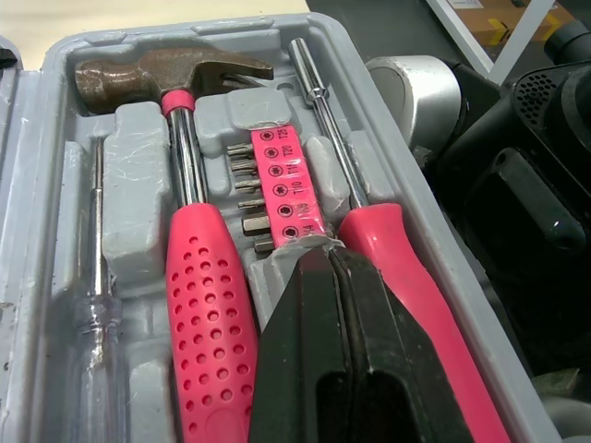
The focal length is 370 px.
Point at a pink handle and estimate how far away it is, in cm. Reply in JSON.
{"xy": [212, 327], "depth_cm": 9.2}
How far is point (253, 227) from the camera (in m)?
0.114
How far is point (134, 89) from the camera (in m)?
0.136
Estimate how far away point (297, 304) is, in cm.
6.9
